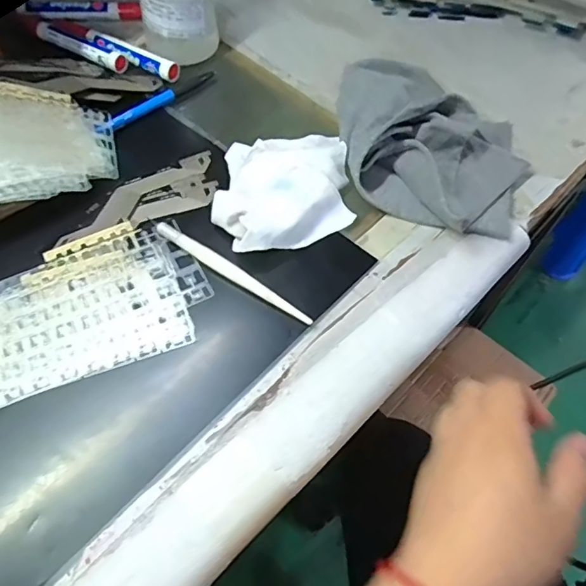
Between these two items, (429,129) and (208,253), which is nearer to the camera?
(208,253)

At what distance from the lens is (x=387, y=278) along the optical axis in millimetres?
352

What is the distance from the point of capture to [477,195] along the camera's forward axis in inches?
15.15

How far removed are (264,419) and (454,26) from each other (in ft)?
1.461

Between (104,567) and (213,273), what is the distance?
184 mm

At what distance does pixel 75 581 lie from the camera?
25.4 centimetres

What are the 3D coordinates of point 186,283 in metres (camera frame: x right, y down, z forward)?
(-0.073, -0.007, 0.345)

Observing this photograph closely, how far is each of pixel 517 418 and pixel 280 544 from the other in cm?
87.5

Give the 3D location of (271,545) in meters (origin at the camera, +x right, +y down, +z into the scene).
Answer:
(-0.043, 0.507, 1.012)

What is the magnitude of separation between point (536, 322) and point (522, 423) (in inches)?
47.23

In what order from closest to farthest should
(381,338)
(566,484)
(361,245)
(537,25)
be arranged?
(566,484) < (381,338) < (361,245) < (537,25)

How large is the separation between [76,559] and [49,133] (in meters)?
0.290

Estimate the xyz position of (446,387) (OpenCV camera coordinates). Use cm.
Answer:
(30.5, 18.8, 99.7)

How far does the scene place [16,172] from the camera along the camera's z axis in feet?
1.134

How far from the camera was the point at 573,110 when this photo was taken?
1.474 feet

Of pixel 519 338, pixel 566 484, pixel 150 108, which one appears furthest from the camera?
pixel 519 338

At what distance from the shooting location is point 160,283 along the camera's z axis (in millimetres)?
344

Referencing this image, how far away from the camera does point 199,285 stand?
0.344 m

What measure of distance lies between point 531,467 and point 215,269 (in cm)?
22.4

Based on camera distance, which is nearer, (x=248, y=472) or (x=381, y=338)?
(x=248, y=472)

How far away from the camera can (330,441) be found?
28.9cm

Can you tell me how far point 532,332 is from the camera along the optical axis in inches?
53.04
